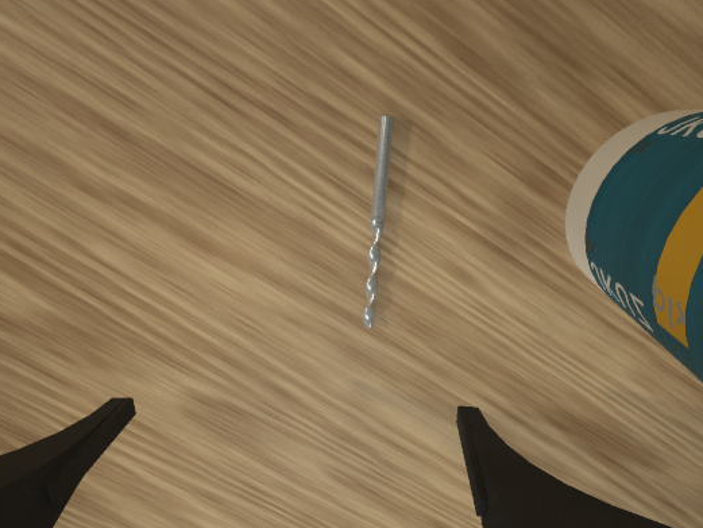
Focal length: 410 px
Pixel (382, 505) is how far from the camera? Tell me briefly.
Estimated at 17.1 cm.
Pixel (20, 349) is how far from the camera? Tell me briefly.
Estimated at 16.3 cm.
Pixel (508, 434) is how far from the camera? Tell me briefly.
Estimated at 15.1 cm.
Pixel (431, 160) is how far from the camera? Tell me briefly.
Estimated at 12.0 cm.
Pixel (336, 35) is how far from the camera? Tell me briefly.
Estimated at 11.2 cm.
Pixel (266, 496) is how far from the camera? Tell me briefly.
Estimated at 17.6 cm.
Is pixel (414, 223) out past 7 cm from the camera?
Yes
